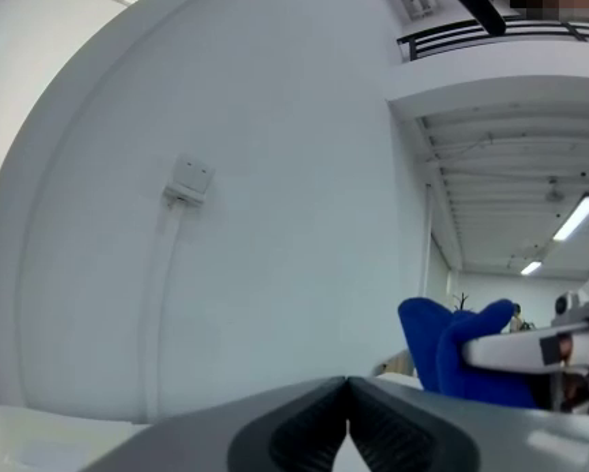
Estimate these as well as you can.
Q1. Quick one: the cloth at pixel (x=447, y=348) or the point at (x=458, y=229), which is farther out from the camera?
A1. the point at (x=458, y=229)

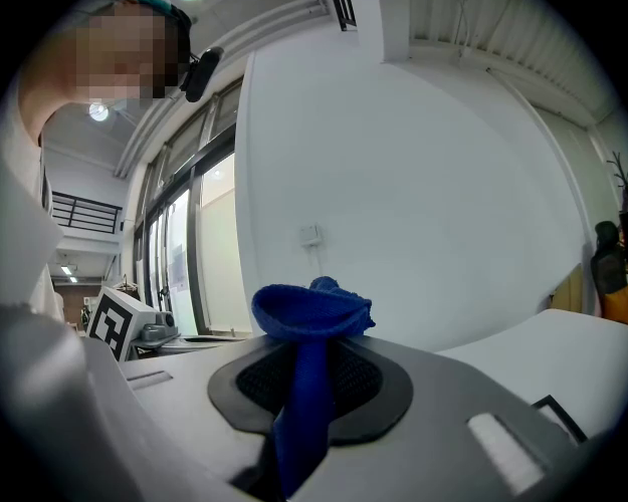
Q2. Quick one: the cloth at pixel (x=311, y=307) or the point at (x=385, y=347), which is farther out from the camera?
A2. the cloth at pixel (x=311, y=307)

